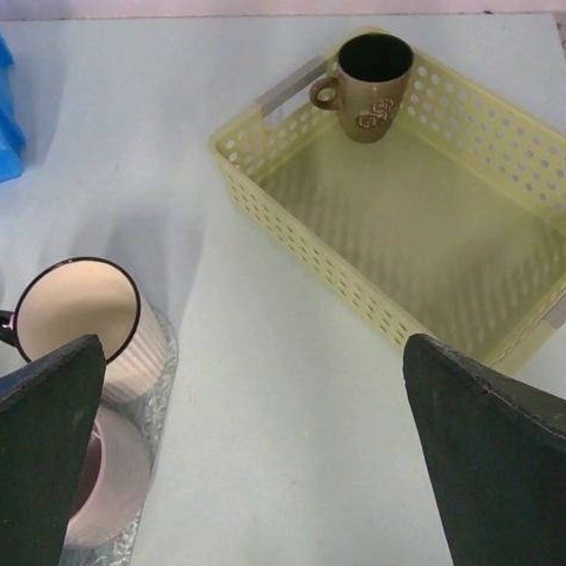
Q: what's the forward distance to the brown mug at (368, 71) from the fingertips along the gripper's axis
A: The brown mug at (368, 71): 37.8 cm.
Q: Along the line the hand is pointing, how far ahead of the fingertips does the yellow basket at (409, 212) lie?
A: Estimated 26.9 cm.
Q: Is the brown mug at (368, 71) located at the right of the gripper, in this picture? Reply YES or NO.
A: YES
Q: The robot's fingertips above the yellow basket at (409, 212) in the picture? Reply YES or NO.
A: NO.
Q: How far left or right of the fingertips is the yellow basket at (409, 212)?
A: Close to 14.6 cm right.
